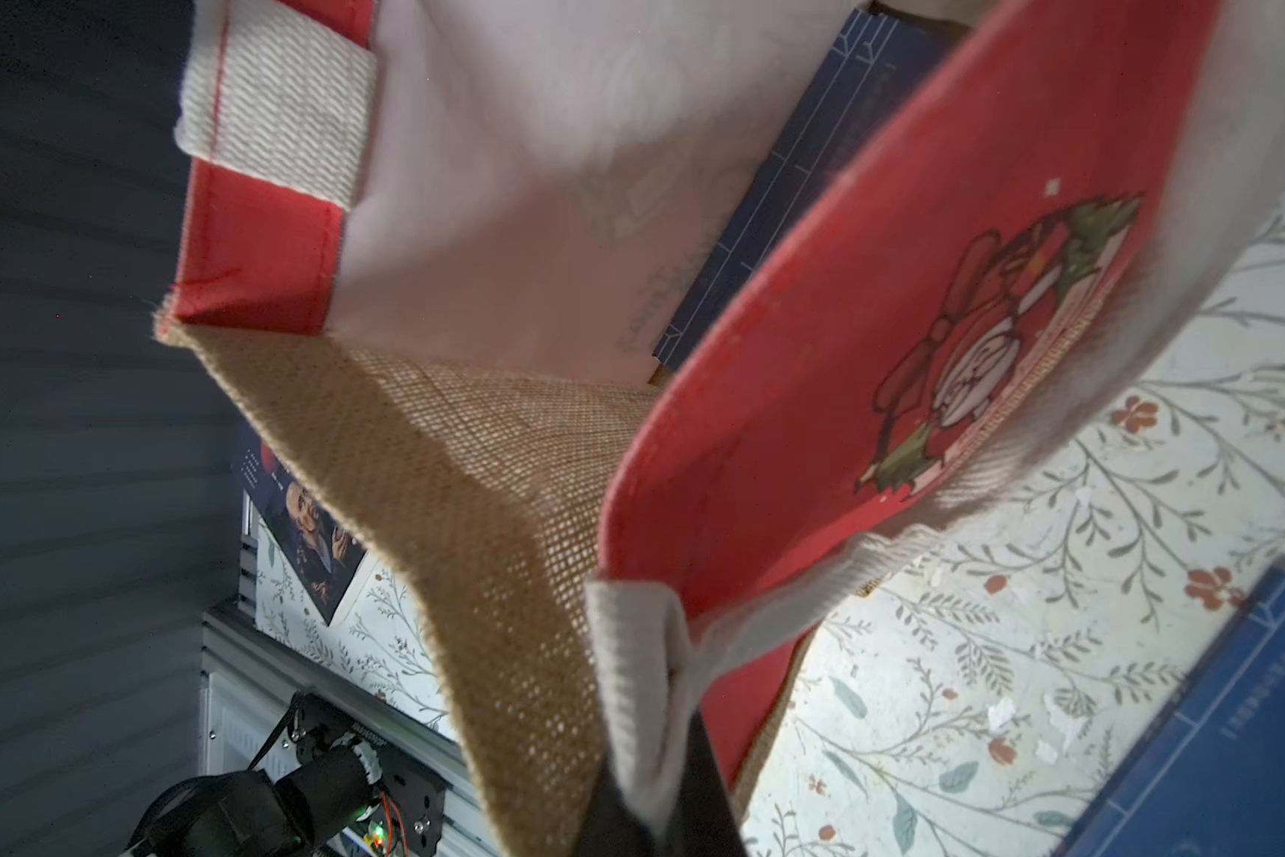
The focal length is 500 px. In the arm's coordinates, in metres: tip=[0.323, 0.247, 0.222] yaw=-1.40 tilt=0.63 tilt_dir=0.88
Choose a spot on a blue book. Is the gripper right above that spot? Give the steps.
Blue book: pixel (1250, 798)
Where the gripper would land: (829, 535)
Error right in the image ≈ 0.173 m
Error up in the image ≈ -0.090 m
Image right, in the arm's axes = (cos(yaw), sin(yaw)) = (cos(-1.40), sin(-1.40)) = (0.170, -0.985)
Image up, in the arm's axes = (-sin(yaw), cos(yaw)) = (0.985, 0.170)
Move = error right × image right + error up × image up = 0.173 × (0.170, -0.985) + (-0.090) × (0.985, 0.170) = (-0.059, -0.186) m
Target = tip + move = (0.323, 0.247) + (-0.059, -0.186) = (0.264, 0.061) m
Distance to move = √((-0.059)² + (-0.186)²) = 0.195 m
Lined up (within 0.02 m)? 0.195 ≥ 0.02, so no
